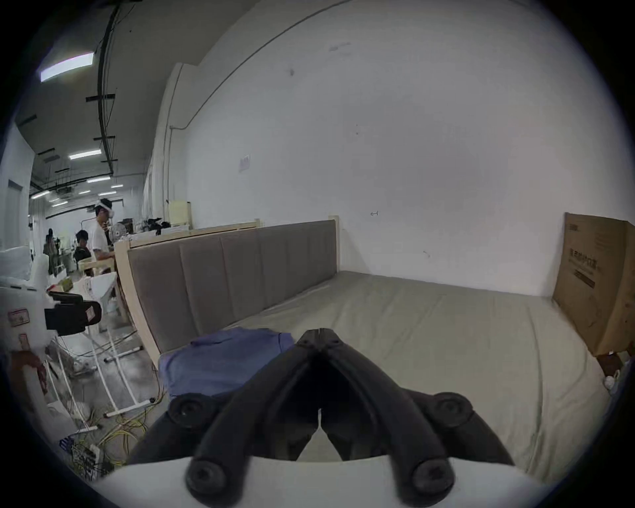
Q: depth of point (397, 143)
A) 459 mm
B) 933 mm
C) 111 mm
D) 226 mm
A: B) 933 mm
Q: Which is the closer of the two, point (443, 168) or point (373, 155)?
A) point (443, 168)
B) point (373, 155)
A: A) point (443, 168)
Q: which one is more distant point (189, 183) or point (477, 207)
A) point (477, 207)
B) point (189, 183)
A: B) point (189, 183)
Q: How far is point (396, 283) to point (373, 155)?
A) 791 mm
B) 1146 mm
C) 1661 mm
A: A) 791 mm
Q: For this image, is point (396, 283) less than 600 mm away from the camera?
A) Yes
B) No
A: B) No
Q: Say the depth of point (368, 147).
A) 1041 mm
B) 485 mm
C) 2233 mm
A: A) 1041 mm
Q: Let me check the distance from point (397, 143) to point (443, 168).
A) 619 mm
B) 158 mm
C) 1226 mm
D) 313 mm
A: D) 313 mm
